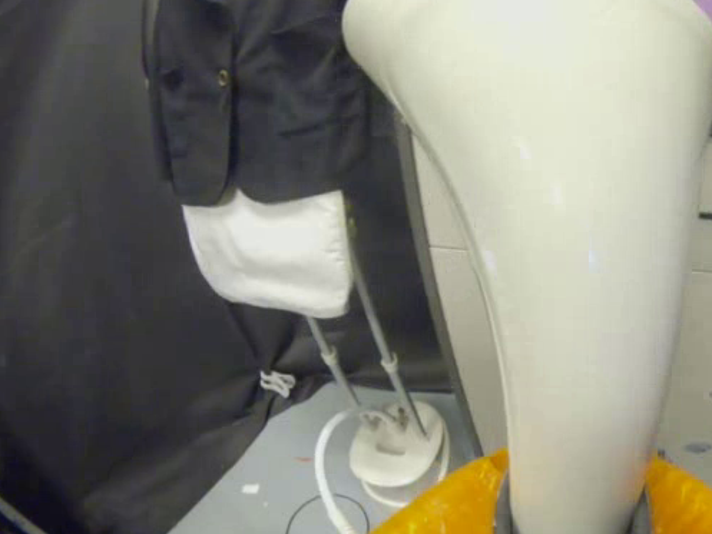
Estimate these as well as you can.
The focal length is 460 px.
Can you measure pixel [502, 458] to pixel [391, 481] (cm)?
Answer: Looks like 59.4 centimetres.
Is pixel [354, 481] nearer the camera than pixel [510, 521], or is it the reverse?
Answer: Pixel [510, 521] is nearer the lens.
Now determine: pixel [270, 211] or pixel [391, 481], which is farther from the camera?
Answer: Pixel [391, 481] is the more distant one.
